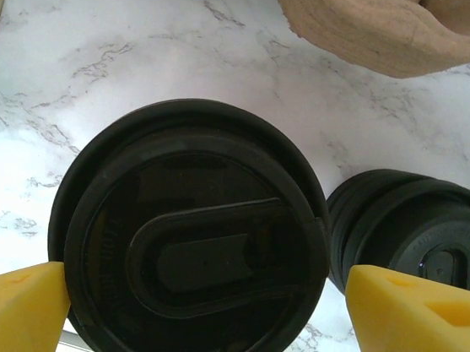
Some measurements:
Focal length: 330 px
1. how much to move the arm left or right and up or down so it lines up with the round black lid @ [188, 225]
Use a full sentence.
The gripper is lined up with the round black lid @ [188, 225] once it moves 0.6 centimetres left and 1.3 centimetres up.
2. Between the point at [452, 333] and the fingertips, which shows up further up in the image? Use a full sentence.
The fingertips are further up in the image.
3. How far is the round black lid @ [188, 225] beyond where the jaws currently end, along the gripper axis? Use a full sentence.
The gripper's remaining advance to be level with the round black lid @ [188, 225] is 0.7 centimetres.
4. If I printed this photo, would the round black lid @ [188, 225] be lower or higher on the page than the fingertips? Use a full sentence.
In the photo, the round black lid @ [188, 225] appears higher than the fingertips.
